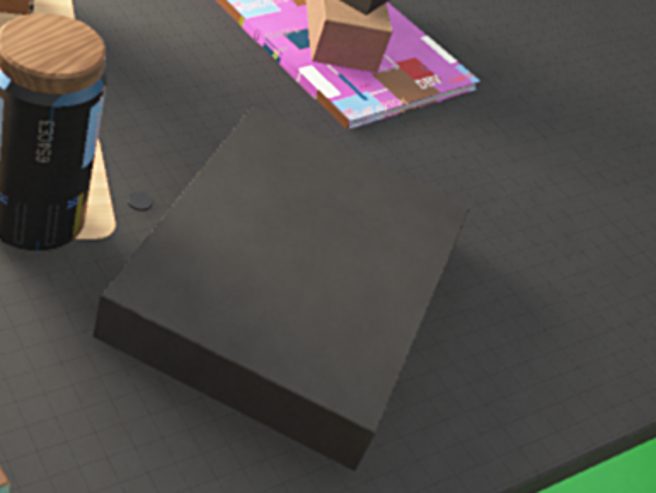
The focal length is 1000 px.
Q1. How far is point (x=11, y=84) located from the book at pixel (x=338, y=89) in centimeters? Answer in JSON.
A1. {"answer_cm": 36.0}

Q2. How far is the box at pixel (x=287, y=284) from where the picture was taken in centimeters? Answer in JSON.
A2. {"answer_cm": 64.6}

Q3. Depth to the book at pixel (x=338, y=89), please. Use centimeters. Answer in JSON.
A3. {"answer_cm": 86.9}

Q4. Need depth of point (x=324, y=343) from the camera. Use centimeters. Answer in JSON.
A4. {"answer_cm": 62.0}

Q5. Figure out whether point (x=227, y=208) or point (x=609, y=224) is nearer the camera. Answer in JSON.
A5. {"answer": "point (x=227, y=208)"}

Q6. How far away does point (x=246, y=411) sit from the point where this was shot in centimeters? Answer in JSON.
A6. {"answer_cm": 61.5}

Q7. For this image, determine the depth of point (x=123, y=342). Use centimeters. Answer in JSON.
A7. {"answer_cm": 61.7}

Q8. is the camera less than 40 centimetres away from point (x=46, y=142)
Answer in JSON.
A8. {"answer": false}

